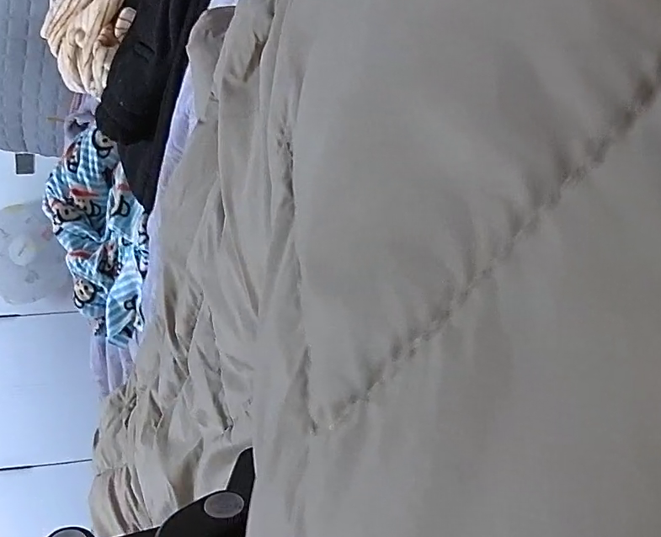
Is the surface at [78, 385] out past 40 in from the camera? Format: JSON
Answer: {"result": true}
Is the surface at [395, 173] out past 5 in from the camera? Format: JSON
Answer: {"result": false}
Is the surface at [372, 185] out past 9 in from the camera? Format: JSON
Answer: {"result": false}
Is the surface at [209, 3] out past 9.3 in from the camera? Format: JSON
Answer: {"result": true}
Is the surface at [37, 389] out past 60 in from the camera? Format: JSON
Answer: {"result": true}
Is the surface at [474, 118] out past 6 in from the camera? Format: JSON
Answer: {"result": false}
